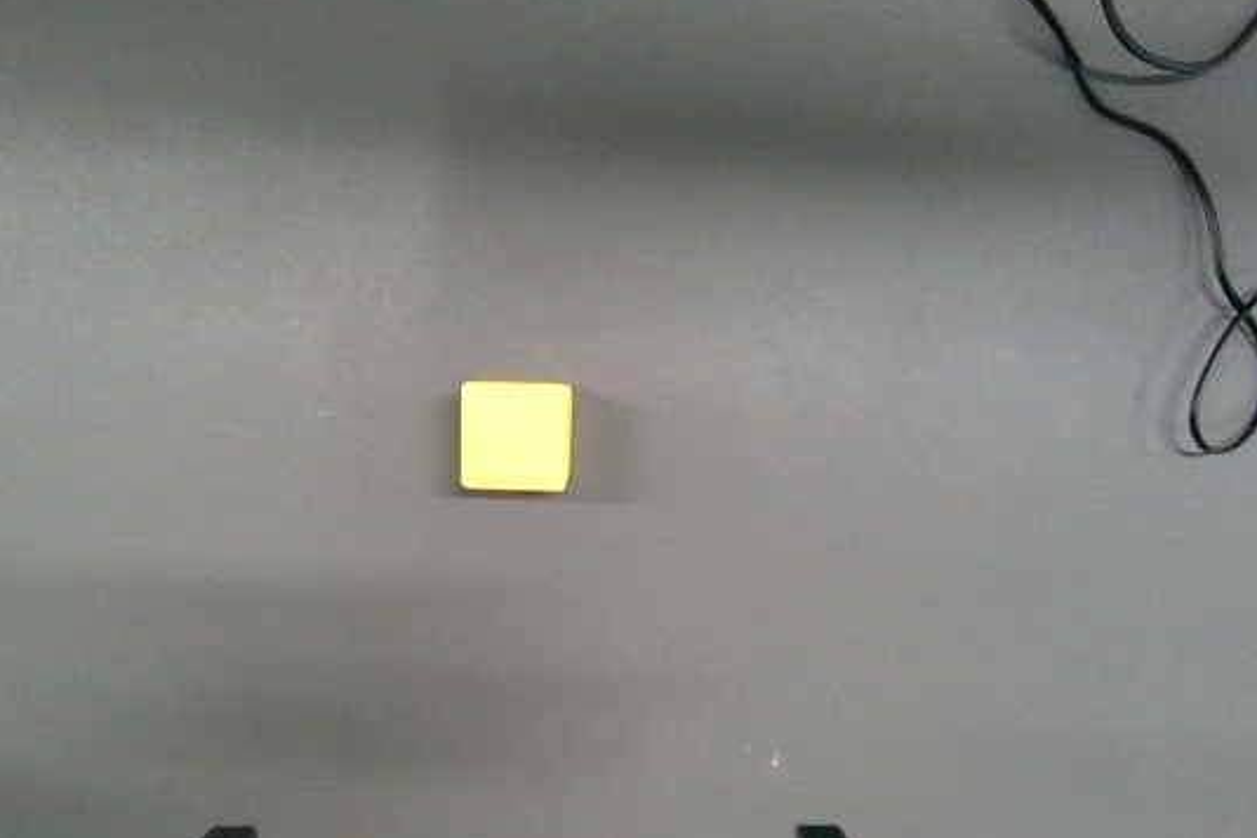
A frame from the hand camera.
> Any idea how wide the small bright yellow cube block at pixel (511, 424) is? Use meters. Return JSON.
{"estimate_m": 0.051}
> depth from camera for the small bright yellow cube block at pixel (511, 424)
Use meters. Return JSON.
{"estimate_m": 0.433}
